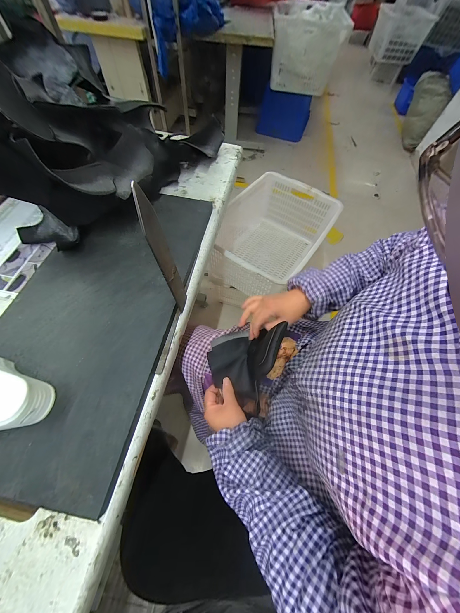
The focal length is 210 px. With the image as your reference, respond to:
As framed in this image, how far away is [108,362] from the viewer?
1.087 ft

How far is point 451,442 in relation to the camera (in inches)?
5.54

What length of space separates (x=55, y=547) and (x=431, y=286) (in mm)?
513

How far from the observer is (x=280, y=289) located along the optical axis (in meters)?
0.788

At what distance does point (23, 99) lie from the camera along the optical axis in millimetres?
311

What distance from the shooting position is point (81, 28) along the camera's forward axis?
4.408 feet

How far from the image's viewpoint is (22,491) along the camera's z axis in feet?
0.843

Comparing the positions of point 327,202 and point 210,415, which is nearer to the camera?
point 210,415

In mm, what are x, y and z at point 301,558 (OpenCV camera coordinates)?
(80, 282, 236)

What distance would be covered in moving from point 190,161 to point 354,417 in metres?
0.704

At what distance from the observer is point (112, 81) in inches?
61.27

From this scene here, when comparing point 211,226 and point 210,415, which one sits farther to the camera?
point 211,226

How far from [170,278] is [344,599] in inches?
15.04

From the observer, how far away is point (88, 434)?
11.33 inches

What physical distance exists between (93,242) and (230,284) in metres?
0.629

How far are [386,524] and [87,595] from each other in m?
0.340

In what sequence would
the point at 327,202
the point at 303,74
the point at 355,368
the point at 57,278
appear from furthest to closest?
the point at 303,74, the point at 327,202, the point at 57,278, the point at 355,368

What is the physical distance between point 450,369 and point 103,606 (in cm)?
124.7

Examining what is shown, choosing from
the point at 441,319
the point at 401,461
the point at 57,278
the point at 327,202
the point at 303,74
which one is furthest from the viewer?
the point at 303,74

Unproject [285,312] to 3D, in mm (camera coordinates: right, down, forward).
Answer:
(111, 11, 422)

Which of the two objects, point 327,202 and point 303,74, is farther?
point 303,74

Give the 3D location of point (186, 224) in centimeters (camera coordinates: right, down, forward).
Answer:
(-10.0, -18.7, 47.9)

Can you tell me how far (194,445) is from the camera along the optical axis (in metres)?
0.952
